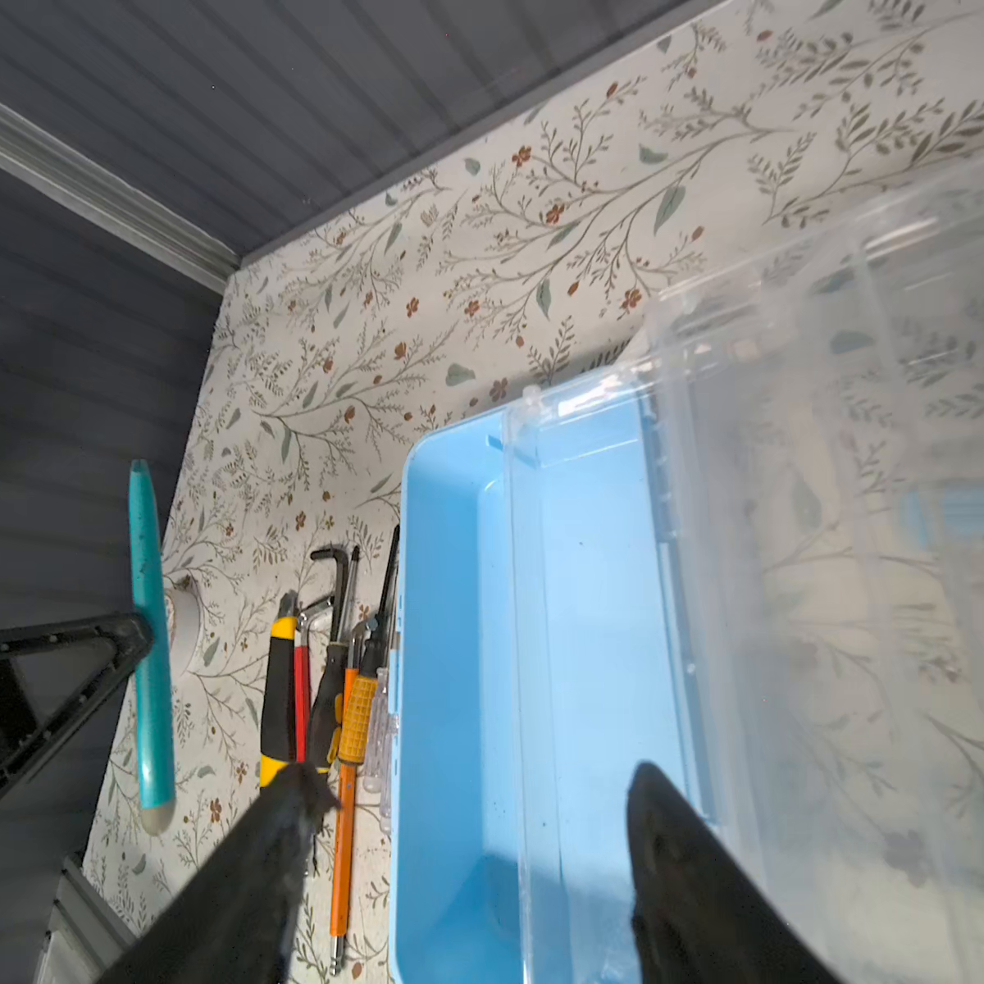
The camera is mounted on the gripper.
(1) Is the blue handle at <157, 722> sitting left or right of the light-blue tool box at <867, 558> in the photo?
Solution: Left.
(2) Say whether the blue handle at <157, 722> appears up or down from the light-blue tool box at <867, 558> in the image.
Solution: Down.
